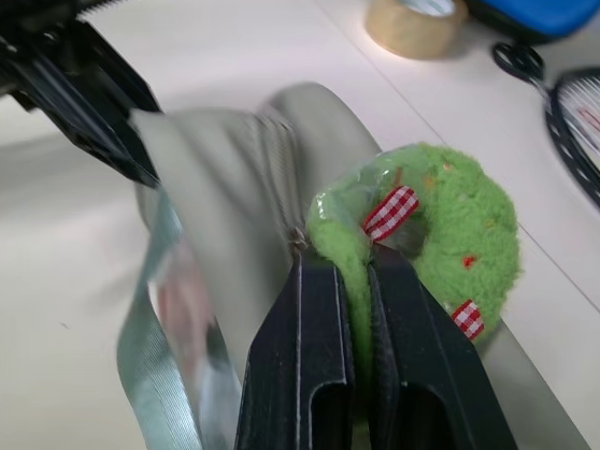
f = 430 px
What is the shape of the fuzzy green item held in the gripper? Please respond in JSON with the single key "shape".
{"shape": "ring"}
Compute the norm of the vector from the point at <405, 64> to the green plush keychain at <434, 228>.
39.9 centimeters.
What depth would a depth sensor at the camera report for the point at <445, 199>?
10.2 centimeters.
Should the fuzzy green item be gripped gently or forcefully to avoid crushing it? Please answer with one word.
Gently
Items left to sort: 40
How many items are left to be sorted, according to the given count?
40 items
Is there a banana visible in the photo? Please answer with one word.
No
